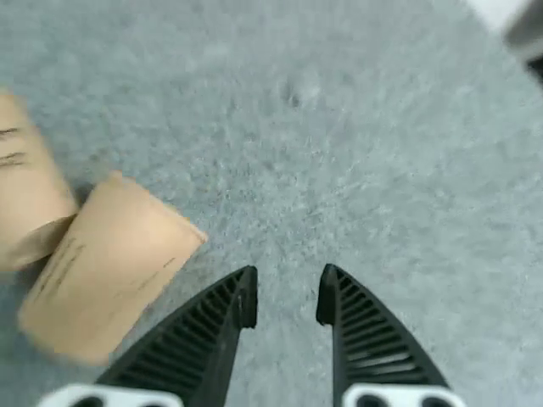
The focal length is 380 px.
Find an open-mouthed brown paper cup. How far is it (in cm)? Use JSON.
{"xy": [127, 242], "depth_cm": 19.3}
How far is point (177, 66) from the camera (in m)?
0.314
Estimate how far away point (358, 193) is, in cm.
29.7
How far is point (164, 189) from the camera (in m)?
0.277
